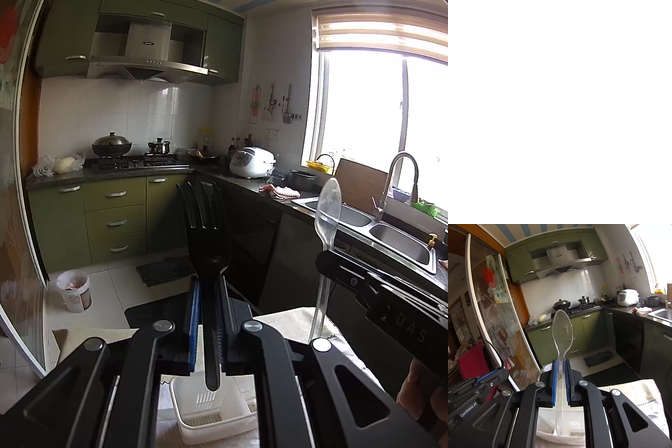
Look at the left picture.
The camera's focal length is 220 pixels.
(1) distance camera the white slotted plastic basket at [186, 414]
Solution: 238 millimetres
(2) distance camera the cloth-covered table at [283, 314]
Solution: 488 millimetres
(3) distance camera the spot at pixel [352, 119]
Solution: 1266 millimetres
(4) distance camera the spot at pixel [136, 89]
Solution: 1631 millimetres
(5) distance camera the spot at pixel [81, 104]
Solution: 1396 millimetres
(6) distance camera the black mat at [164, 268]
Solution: 1719 millimetres
